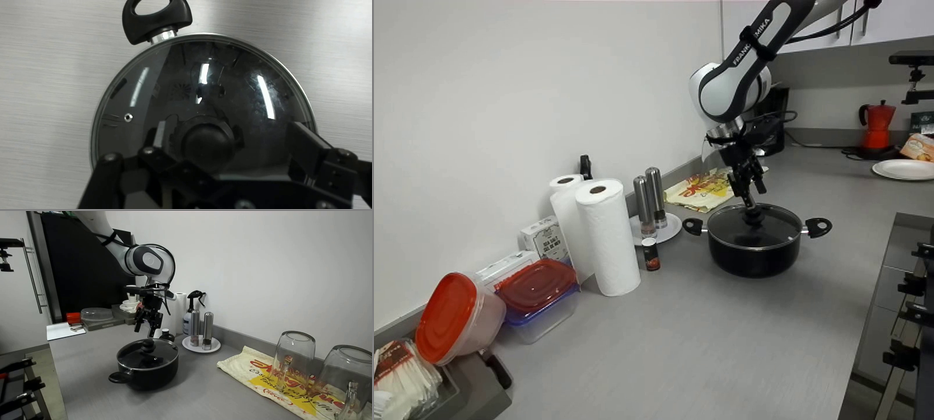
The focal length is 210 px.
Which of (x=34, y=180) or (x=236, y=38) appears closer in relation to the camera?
(x=236, y=38)

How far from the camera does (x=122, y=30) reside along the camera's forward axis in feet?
1.184

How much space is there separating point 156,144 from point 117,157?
2.5cm

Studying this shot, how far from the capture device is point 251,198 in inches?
3.30

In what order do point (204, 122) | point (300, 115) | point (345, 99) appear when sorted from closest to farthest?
point (204, 122)
point (300, 115)
point (345, 99)

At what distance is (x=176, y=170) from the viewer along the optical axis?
0.305 ft

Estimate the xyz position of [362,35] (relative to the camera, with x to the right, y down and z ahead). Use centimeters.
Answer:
(28.5, -11.4, 34.8)

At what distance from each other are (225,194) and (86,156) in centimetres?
32.8

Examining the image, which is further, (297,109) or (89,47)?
(89,47)

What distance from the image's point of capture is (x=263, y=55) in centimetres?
22.9

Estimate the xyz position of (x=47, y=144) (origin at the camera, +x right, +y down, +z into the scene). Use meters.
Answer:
(-0.230, 0.066, 0.352)

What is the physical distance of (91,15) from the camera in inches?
14.36

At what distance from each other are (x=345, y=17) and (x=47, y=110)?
51.6 centimetres

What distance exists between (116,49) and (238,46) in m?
0.217

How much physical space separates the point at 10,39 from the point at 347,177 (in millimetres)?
484

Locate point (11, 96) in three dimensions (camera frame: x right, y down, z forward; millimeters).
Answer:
(-295, -14, 360)

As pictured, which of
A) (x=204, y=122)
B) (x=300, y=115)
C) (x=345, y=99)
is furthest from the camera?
(x=345, y=99)

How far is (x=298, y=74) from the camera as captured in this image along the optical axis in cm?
34.7

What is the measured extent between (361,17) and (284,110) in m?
0.269

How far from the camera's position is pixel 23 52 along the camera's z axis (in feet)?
1.195

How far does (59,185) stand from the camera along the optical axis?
0.347m

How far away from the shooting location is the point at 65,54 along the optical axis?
1.186 ft
